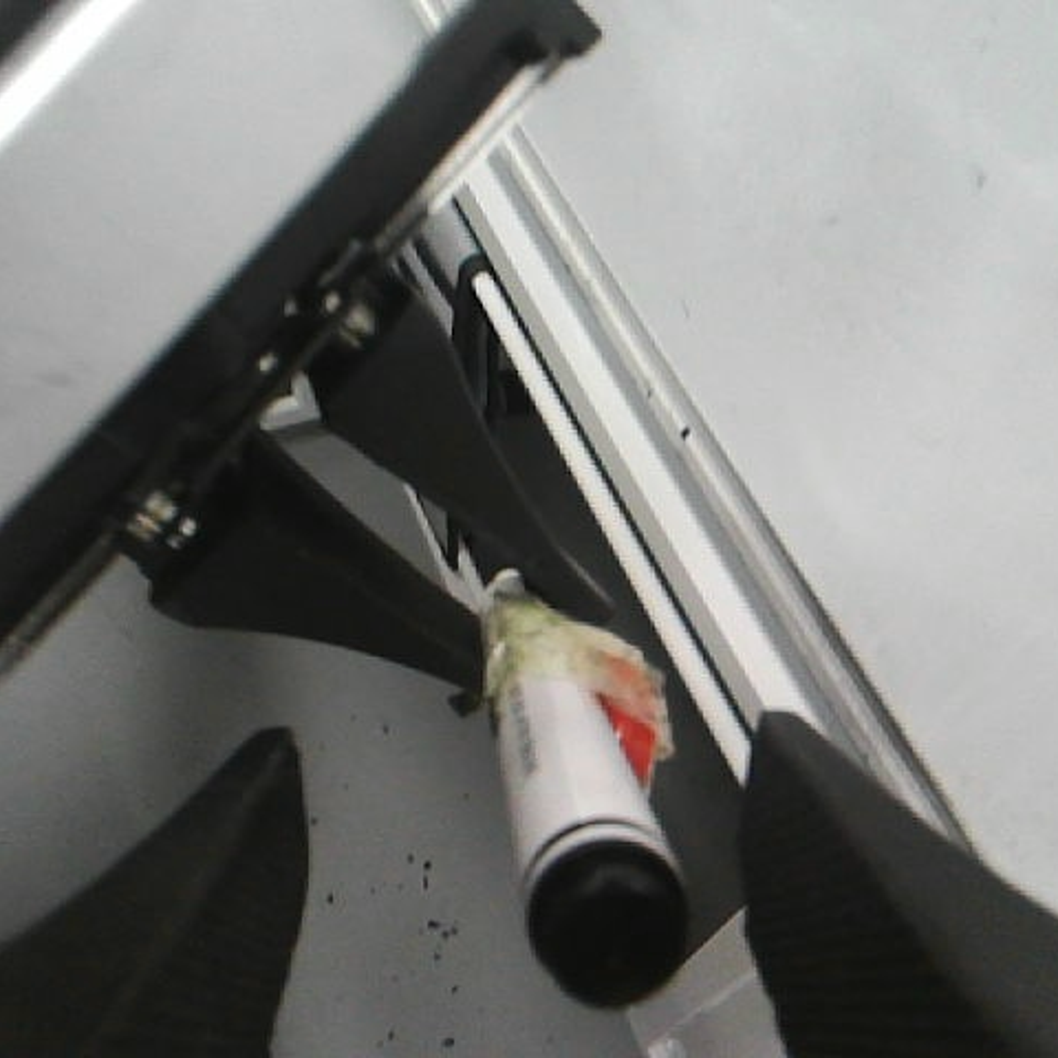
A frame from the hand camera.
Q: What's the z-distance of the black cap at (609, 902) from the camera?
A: About 9.6 centimetres.
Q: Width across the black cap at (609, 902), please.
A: About 1.4 centimetres.
